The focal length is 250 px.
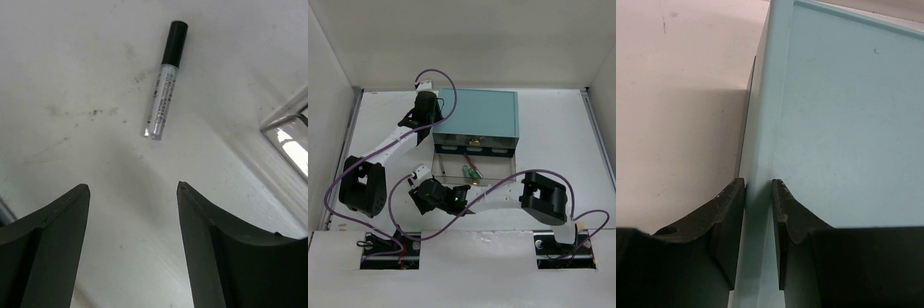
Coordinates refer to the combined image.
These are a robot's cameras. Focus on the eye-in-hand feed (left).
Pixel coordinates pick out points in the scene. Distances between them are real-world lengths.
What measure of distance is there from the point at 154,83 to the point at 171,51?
0.089 feet

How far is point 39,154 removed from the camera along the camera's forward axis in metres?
0.213

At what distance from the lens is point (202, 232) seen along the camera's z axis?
3.48 inches

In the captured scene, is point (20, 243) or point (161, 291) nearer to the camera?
point (20, 243)

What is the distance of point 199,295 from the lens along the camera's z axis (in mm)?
95

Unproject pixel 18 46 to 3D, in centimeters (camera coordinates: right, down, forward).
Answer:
(-12.2, -9.6, 22.0)

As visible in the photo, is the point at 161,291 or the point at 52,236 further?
the point at 161,291

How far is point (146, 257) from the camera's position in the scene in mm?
197

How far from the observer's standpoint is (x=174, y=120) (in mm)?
198

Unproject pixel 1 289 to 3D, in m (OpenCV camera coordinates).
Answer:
(-0.037, 0.032, 0.058)

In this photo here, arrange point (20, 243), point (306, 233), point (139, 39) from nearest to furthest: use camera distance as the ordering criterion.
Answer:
point (20, 243) < point (306, 233) < point (139, 39)

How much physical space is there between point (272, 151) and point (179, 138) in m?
0.068

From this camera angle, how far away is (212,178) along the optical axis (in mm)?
192

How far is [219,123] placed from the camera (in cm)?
19.3

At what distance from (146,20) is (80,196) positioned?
155 millimetres

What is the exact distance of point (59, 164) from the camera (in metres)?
0.210

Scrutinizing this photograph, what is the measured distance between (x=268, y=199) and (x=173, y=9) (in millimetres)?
163
